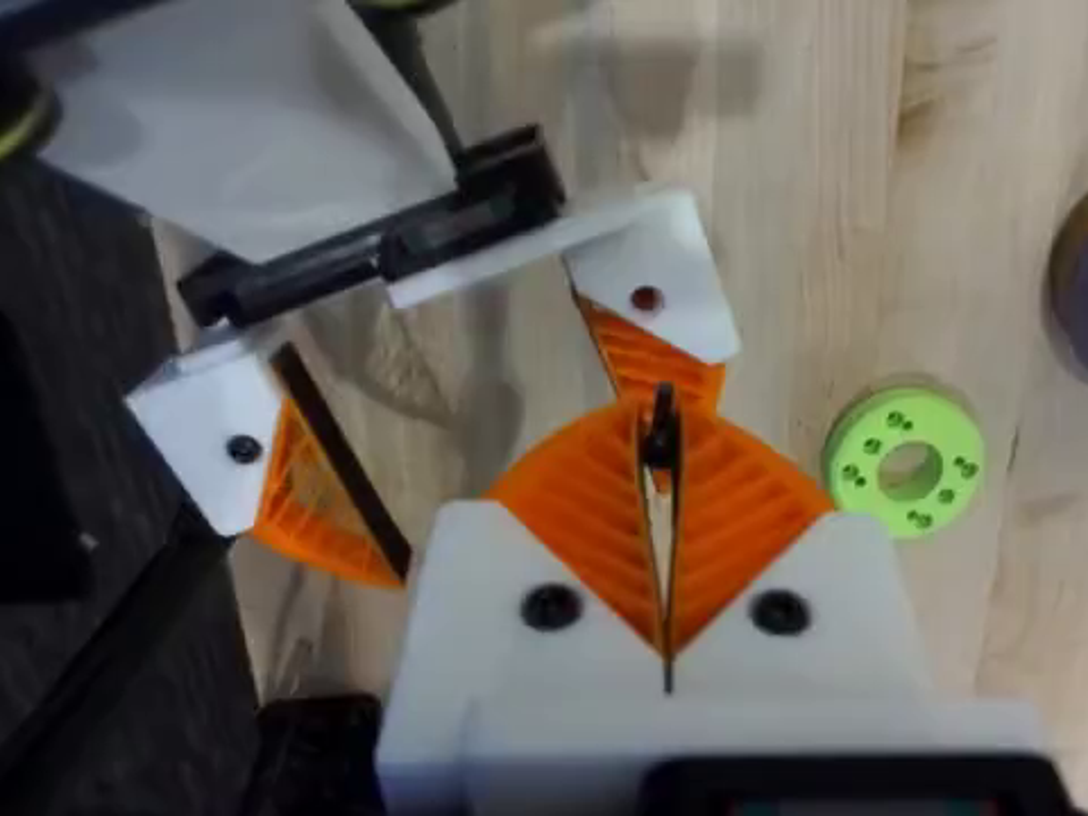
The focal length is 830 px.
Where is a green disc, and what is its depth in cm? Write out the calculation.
Location: (903, 463)
Edge pixels: (834, 424), (974, 494)
Span in the image = √((974 − 834)² + (494 − 424)²) = 157 px
Real span ≈ 9.2 cm
Depth = focal length × real span / span in the image = 830 × 9.2 / 157 = 48.6 cm
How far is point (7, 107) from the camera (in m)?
0.107
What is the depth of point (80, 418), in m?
1.318
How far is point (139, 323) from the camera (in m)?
1.272
